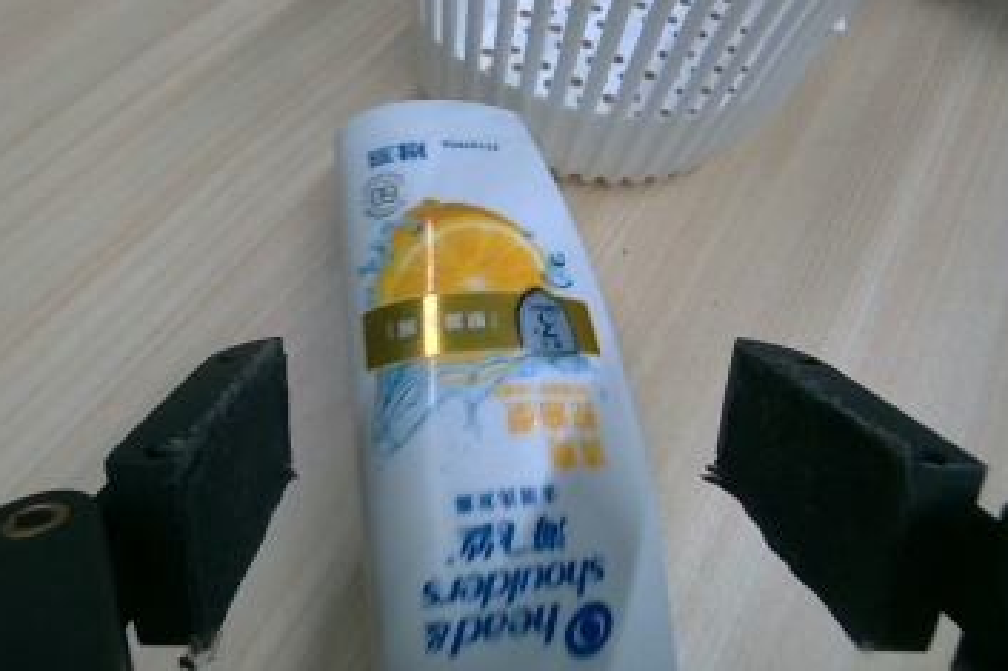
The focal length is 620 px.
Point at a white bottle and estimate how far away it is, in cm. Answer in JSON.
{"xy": [515, 563], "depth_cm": 10.6}
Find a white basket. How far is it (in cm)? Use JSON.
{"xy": [641, 75], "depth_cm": 14.2}
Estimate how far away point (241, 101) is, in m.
0.191
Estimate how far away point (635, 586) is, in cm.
10.8
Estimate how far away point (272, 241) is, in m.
0.171
